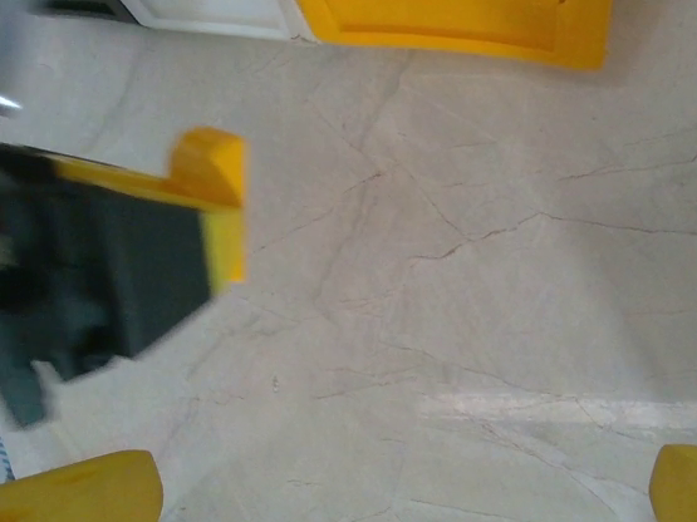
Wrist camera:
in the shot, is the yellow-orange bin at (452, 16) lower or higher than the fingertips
higher
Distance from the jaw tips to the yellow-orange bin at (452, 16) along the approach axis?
around 13.2 centimeters
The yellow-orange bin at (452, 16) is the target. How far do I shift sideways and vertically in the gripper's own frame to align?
right: 1.8 centimeters; up: 8.2 centimeters
